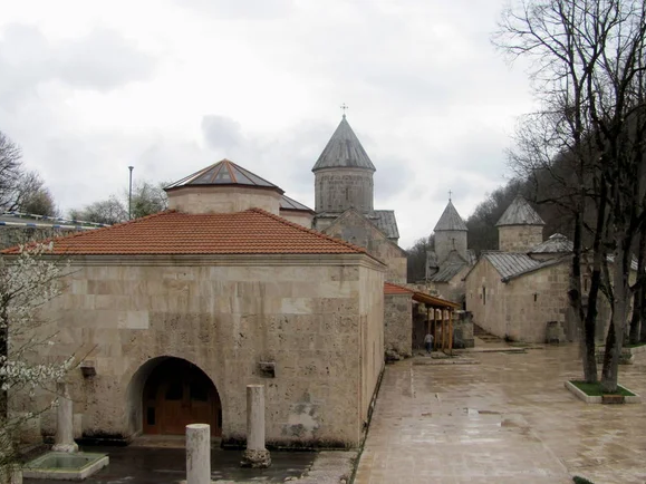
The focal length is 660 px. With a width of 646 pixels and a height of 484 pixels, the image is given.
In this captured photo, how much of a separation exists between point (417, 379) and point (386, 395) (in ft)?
11.4

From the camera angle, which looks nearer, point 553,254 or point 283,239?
point 283,239

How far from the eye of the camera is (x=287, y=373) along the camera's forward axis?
43.4 ft

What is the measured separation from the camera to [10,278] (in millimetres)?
8551

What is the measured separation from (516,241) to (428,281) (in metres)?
11.6

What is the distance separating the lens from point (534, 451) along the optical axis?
1294 cm

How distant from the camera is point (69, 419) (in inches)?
497

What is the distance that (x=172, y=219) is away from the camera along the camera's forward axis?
50.6ft

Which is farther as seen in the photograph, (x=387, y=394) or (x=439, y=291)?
(x=439, y=291)

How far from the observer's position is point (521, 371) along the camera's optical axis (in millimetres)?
24397

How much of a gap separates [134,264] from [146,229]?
4.71 ft

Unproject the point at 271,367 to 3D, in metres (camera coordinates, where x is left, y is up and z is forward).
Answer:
(1.01, -2.48, 13.13)

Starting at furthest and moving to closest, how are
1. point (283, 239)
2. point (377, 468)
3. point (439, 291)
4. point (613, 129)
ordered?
point (439, 291)
point (613, 129)
point (283, 239)
point (377, 468)

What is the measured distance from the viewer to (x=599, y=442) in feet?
45.0

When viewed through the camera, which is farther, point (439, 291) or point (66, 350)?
point (439, 291)

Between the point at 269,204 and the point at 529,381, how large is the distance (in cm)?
1138

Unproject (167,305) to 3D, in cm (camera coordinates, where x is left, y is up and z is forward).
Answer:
(317, -129, 1356)

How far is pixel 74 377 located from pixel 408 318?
56.4 ft

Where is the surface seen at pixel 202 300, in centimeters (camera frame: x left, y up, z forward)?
(245, -119, 1349)

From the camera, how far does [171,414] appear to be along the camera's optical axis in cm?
1450

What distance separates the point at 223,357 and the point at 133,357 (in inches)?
74.3

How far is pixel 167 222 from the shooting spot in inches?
600

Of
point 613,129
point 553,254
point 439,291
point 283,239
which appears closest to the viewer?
point 283,239
